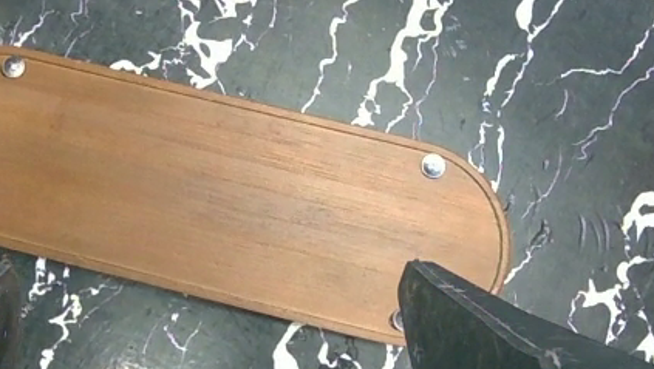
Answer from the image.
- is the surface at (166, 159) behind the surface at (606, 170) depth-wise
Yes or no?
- No.
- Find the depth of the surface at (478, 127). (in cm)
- 37.6 centimeters.
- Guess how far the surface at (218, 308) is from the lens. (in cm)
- 34.6 centimeters.
